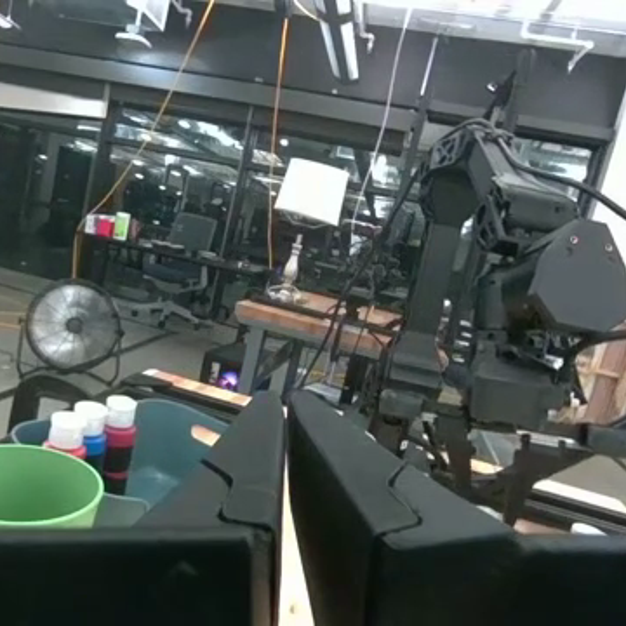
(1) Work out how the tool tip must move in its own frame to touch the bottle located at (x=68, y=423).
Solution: left: 15.1 cm, down: 17.7 cm, forward: 29.7 cm
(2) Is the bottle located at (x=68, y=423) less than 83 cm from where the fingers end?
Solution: yes
